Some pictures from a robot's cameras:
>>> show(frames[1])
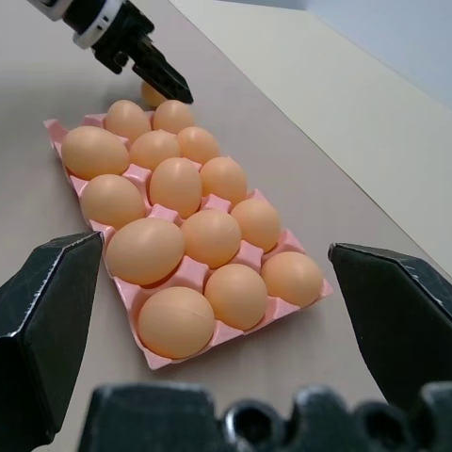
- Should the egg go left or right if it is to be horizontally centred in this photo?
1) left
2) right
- 2) right
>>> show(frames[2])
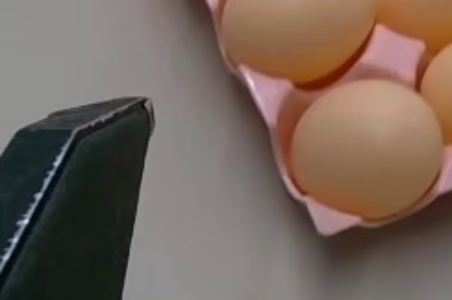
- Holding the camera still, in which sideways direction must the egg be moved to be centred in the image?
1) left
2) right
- 1) left
